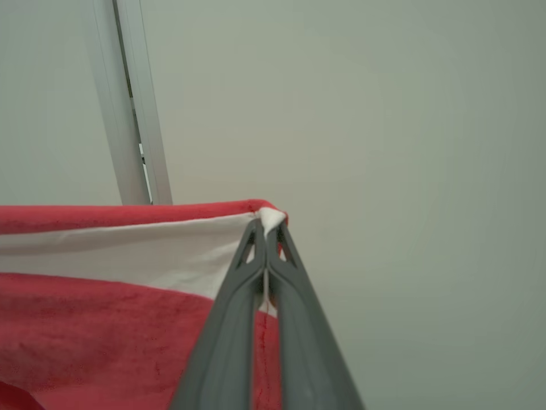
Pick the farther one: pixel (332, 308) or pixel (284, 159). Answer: Pixel (332, 308)
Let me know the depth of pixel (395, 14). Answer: 35.9 centimetres
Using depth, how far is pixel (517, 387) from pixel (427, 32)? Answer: 61.8 centimetres
